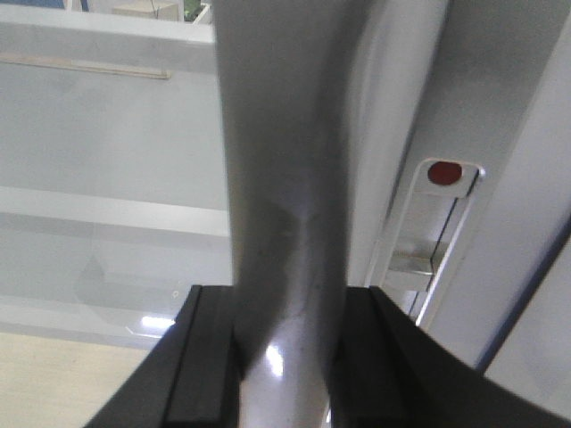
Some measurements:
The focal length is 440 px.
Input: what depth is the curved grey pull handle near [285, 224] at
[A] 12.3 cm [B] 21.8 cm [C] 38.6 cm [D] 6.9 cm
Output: D
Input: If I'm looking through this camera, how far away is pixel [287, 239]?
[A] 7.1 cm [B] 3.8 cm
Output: A
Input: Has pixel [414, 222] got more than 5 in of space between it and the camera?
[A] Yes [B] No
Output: A
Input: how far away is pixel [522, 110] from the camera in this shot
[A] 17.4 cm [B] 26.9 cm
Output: A
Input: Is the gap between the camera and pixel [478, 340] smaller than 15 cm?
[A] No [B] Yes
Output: A
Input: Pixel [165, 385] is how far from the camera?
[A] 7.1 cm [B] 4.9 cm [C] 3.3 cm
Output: A
